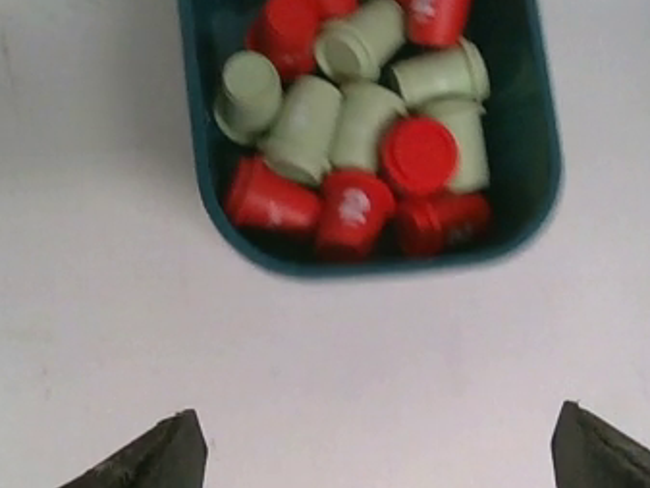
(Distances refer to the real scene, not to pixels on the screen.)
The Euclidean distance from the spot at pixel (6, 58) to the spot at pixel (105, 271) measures 0.12 meters.
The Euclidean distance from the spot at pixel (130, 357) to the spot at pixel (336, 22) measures 0.19 meters.
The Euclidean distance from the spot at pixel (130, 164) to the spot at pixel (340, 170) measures 0.11 meters.
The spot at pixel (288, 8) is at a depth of 0.36 meters.
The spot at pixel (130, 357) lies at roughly 0.36 meters from the camera.
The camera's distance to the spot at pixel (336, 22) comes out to 0.38 meters.
